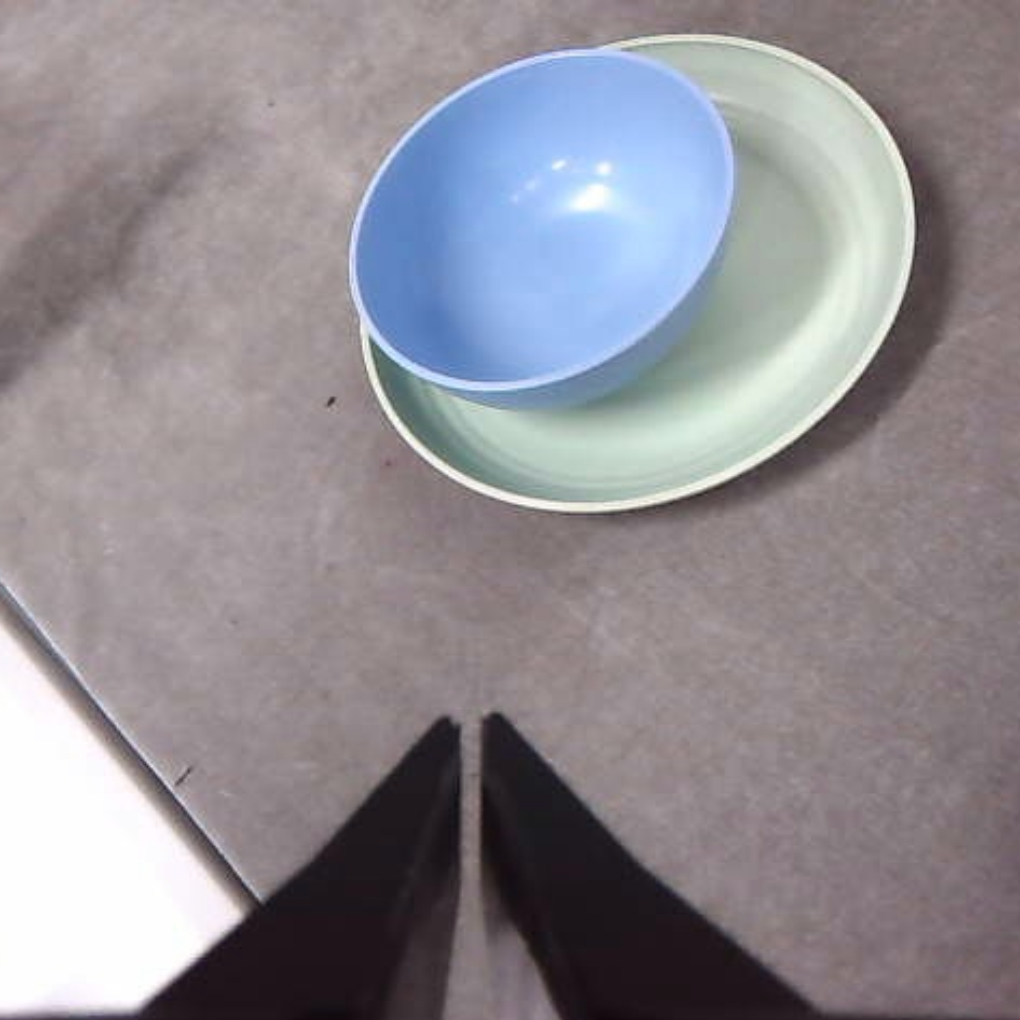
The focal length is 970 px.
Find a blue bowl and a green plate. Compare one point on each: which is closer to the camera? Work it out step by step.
Blue bowl: at (542, 225), depth ≈ 38.3 cm
Green plate: at (809, 281), depth ≈ 34.7 cm
Depths: 34.7 < 38.3
Answer: green plate
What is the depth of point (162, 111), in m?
0.51
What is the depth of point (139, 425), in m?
0.43
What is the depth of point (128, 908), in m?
0.34
